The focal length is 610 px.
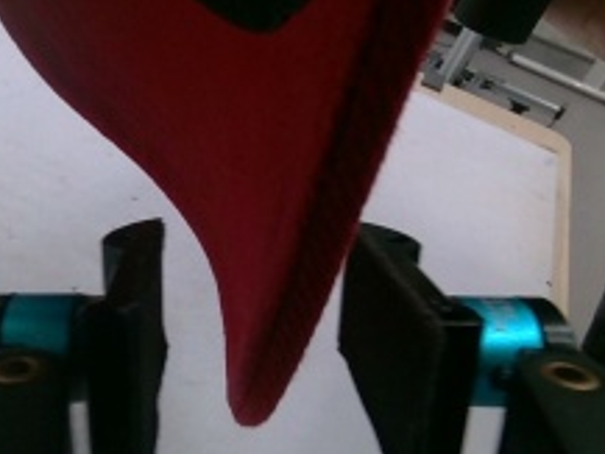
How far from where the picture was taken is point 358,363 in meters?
0.106

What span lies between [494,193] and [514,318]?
0.352 meters

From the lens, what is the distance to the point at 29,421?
5.7 cm

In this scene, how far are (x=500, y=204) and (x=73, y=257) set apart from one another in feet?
0.915

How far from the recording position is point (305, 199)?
0.224ft

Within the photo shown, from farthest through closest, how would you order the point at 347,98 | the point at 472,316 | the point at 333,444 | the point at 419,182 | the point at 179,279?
1. the point at 419,182
2. the point at 179,279
3. the point at 333,444
4. the point at 472,316
5. the point at 347,98

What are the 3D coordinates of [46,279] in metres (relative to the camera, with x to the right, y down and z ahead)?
(-0.100, 0.021, 0.224)

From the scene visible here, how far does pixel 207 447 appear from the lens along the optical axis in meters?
0.195

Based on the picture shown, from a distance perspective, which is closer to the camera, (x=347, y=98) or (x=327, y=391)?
(x=347, y=98)

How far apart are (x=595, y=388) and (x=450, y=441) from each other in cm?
1.9

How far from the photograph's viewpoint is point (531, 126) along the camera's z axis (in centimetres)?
55.7

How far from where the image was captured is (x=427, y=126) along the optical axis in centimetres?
47.8

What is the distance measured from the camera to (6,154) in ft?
0.906

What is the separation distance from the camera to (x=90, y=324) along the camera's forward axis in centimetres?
7.4

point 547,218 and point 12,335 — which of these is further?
point 547,218

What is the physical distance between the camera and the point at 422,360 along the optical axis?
0.081m

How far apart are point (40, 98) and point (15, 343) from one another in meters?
0.290

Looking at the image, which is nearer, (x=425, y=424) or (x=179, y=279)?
(x=425, y=424)

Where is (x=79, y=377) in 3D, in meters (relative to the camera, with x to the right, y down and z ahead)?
(-0.029, 0.019, 0.074)

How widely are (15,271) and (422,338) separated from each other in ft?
0.622

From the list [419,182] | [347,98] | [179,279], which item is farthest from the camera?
[419,182]

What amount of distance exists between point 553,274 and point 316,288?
320 mm

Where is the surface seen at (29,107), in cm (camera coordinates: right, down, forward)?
(-15.0, -6.7, 31.5)
